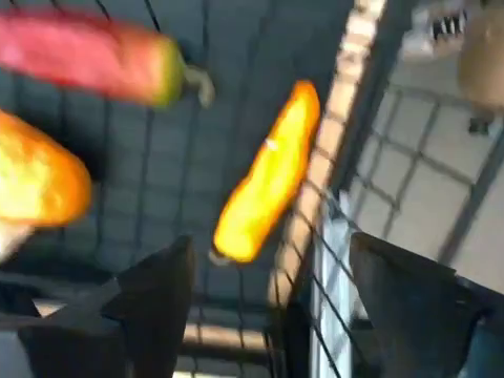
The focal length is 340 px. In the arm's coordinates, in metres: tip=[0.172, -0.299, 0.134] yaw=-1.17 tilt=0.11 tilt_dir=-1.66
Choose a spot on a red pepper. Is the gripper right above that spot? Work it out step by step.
Red pepper: pixel (79, 50)
Going straight down, the gripper lands at: (234, 141)
Offset right in the image ≈ -0.087 m
Offset up in the image ≈ 0.060 m
Image right, in the arm's axes = (cos(yaw), sin(yaw)) = (cos(-1.17), sin(-1.17)) = (0.390, -0.921)
Image up, in the arm's axes = (-sin(yaw), cos(yaw)) = (0.921, 0.390)
Move = offset right × image right + offset up × image up = -0.087 × (0.390, -0.921) + 0.060 × (0.921, 0.390) = (0.021, 0.104) m
New position = tip + move = (0.172, -0.299) + (0.021, 0.104) = (0.193, -0.195) m
Distance to move = √(0.021² + 0.104²) = 0.106 m
Lined up (within 0.02 m)? 0.106 ≥ 0.02, so no
